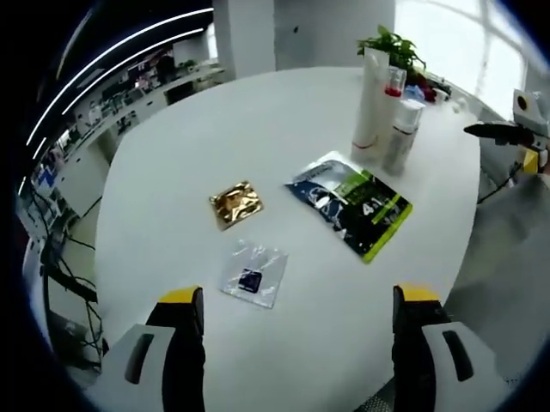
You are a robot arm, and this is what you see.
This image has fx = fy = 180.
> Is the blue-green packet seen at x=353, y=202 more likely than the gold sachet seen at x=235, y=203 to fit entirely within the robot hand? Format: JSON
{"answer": "no"}
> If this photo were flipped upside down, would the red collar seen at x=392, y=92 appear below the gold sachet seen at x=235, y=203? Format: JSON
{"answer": "yes"}
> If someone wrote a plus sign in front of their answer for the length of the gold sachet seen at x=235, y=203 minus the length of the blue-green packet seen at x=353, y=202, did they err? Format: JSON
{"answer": "yes"}
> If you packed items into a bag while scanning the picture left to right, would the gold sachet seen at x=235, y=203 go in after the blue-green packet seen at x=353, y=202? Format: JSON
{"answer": "no"}
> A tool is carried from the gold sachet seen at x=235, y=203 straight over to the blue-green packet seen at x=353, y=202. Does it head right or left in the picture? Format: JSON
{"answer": "right"}
